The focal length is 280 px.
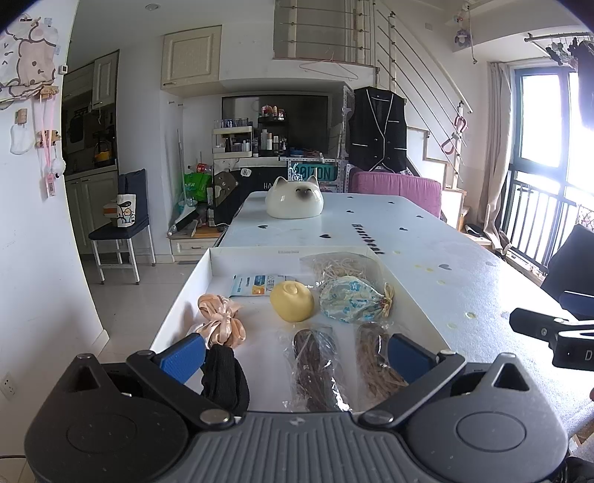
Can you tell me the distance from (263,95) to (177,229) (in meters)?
1.381

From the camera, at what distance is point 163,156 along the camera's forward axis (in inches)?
74.62

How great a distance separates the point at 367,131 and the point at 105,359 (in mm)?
2253

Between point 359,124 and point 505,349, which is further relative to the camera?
point 359,124

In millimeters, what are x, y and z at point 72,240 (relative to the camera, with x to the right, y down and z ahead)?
(-1089, -150, 1020)

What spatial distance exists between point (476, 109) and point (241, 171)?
255.1cm

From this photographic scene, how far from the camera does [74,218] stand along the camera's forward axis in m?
1.976

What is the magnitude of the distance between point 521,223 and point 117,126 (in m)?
3.901

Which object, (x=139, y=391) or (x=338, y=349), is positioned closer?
(x=139, y=391)

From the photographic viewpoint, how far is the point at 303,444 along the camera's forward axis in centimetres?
5.0

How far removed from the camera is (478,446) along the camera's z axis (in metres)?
0.041

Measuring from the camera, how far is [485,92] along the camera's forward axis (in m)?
2.020

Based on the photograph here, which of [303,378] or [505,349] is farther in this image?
[505,349]

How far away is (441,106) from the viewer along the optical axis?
178.0 centimetres

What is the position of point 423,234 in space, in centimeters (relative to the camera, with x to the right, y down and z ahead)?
(35.2, -10.2, 70.5)

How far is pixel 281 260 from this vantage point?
1.495ft

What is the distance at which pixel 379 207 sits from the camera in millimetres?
965

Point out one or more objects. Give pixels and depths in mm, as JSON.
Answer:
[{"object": "blue floral pouch", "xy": [349, 299], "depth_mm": 335}, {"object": "stool", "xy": [121, 232], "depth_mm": 1648}, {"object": "wipes packet", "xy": [256, 285], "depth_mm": 406}, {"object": "yellow squishy bun", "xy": [291, 301], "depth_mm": 327}, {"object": "peach satin scrunchie", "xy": [222, 320], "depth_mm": 287}, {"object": "shallow white box", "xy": [212, 268], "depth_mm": 450}]
